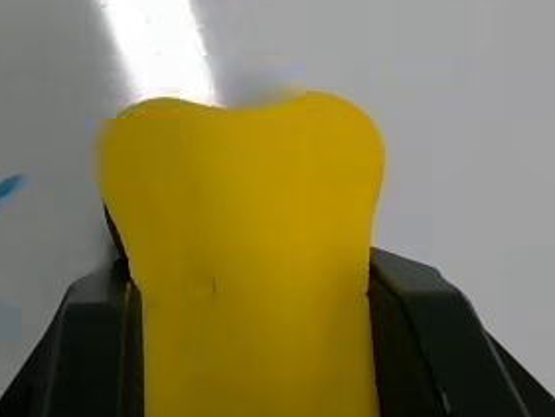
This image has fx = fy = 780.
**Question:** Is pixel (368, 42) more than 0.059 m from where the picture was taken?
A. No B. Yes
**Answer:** B. Yes

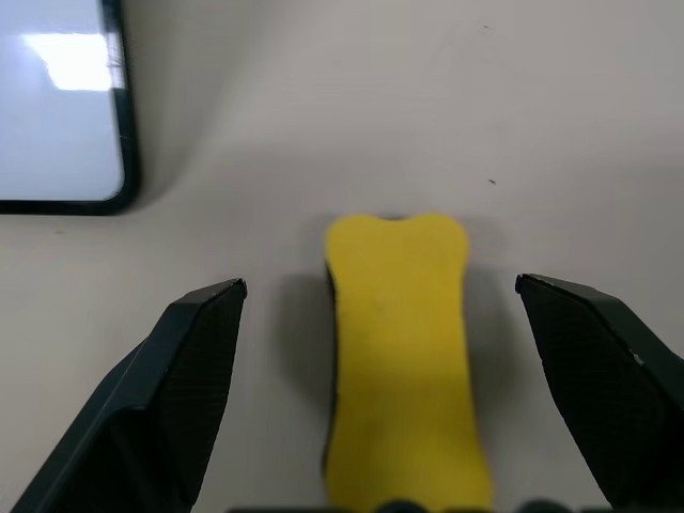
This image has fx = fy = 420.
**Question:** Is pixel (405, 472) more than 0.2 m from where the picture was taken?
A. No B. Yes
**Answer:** A. No

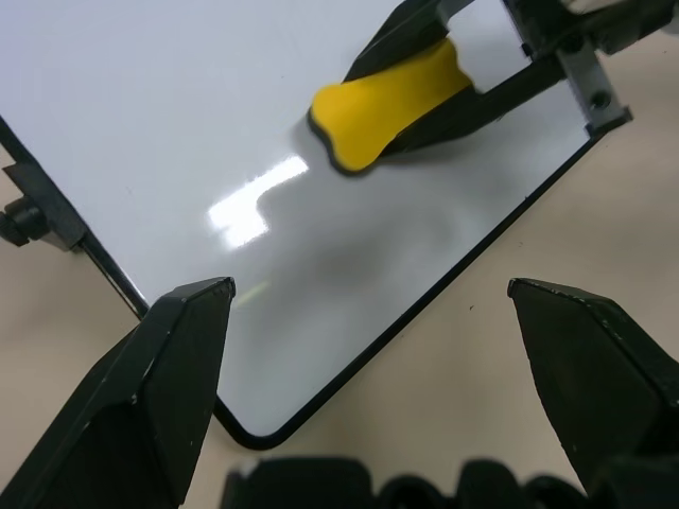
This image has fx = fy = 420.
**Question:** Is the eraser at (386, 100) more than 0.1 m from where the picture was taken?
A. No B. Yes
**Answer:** B. Yes

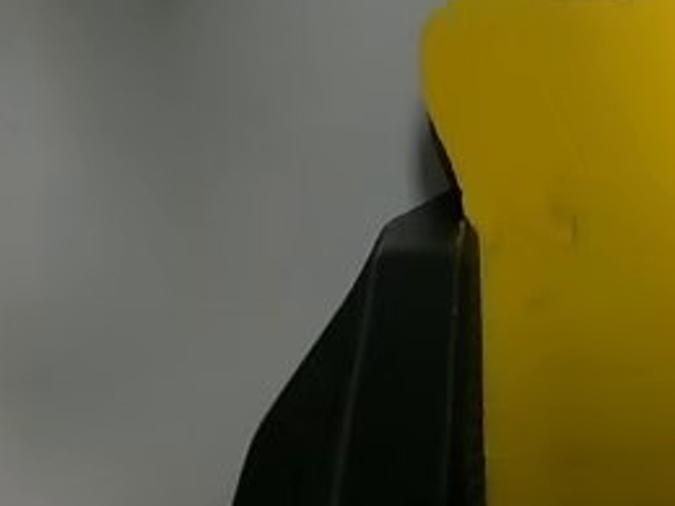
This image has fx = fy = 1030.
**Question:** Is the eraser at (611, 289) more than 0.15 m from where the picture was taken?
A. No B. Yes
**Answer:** A. No

